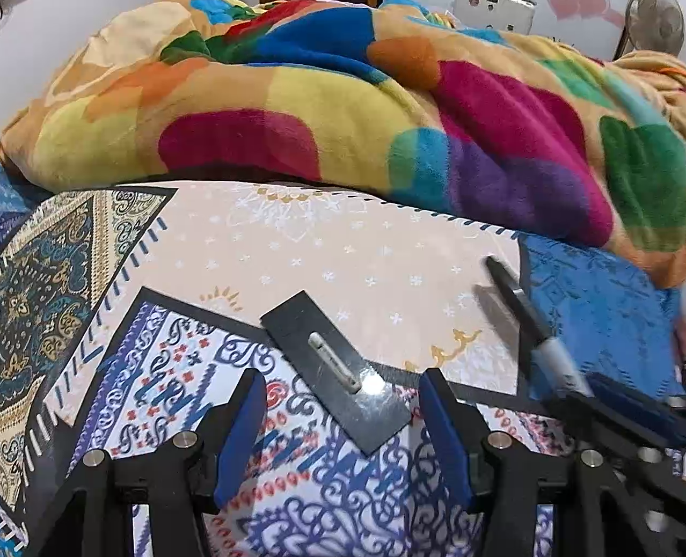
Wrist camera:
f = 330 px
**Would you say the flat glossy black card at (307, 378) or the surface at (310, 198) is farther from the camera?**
the surface at (310, 198)

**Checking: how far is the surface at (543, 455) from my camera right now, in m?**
about 0.07 m

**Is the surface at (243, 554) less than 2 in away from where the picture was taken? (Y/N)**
N

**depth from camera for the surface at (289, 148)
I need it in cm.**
about 23 cm

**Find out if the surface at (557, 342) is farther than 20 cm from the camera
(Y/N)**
N

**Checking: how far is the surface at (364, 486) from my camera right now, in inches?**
about 4 in

